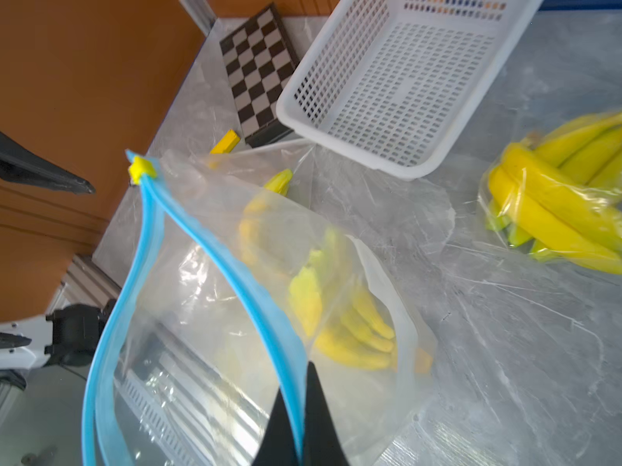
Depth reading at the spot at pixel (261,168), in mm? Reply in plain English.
Around 533 mm.
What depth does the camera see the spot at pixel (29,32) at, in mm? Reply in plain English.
It's about 482 mm away.
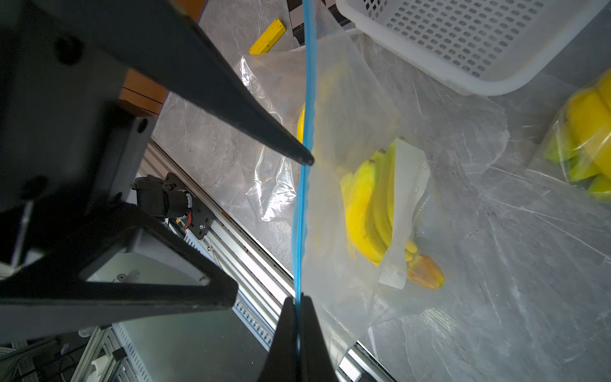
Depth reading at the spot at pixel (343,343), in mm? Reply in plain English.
Around 370 mm.
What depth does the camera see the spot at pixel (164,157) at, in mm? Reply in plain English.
It's about 615 mm away.
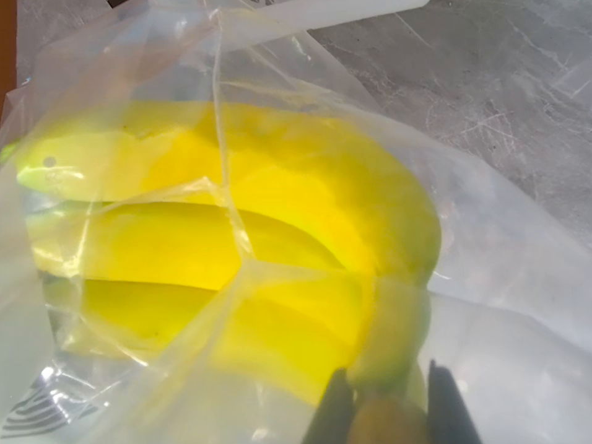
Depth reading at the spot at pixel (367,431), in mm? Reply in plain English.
Around 81 mm.
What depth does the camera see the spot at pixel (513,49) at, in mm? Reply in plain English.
It's about 241 mm away.
